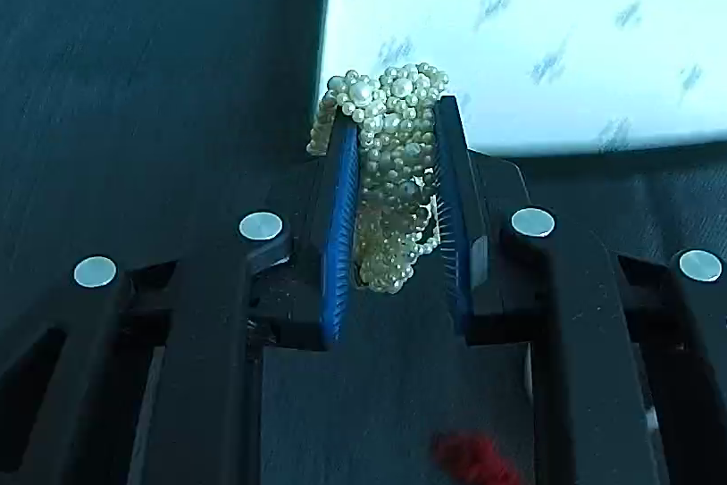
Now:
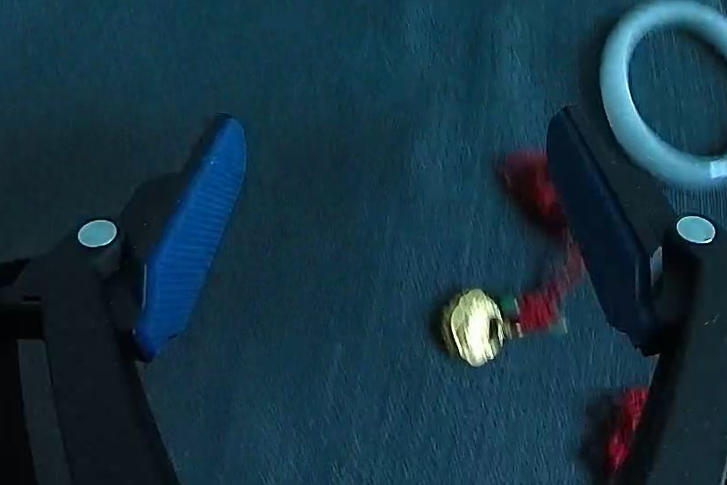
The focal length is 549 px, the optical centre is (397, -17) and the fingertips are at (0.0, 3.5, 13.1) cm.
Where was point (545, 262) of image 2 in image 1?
out of view
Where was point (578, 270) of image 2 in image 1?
out of view
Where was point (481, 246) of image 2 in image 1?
out of view
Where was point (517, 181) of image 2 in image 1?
[449, 454]
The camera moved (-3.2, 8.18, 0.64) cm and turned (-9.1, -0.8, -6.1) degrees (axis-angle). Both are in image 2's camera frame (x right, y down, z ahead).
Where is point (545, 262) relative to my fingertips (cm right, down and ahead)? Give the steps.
In image 1: out of view, so can't triangulate
Depth by eye ≈ 14.1 cm
Right of the camera ≈ 4.3 cm
Down from the camera ≈ 8.1 cm
Offset = (right, down, depth) - fingertips = (4.3, 8.1, 14.1) - (0.0, 3.5, 13.1) = (4.3, 4.6, 1.0) cm
Is that point where the fingertips would close? no
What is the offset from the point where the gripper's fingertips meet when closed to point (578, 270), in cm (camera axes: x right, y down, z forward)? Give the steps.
In image 1: out of view, so can't triangulate
Depth by eye ≈ 13.9 cm
Right of the camera ≈ 5.3 cm
Down from the camera ≈ 8.4 cm
Offset = (right, down, depth) - fingertips = (5.3, 8.4, 13.9) - (0.0, 3.5, 13.1) = (5.3, 4.9, 0.8) cm
Is that point where the fingertips would close? no
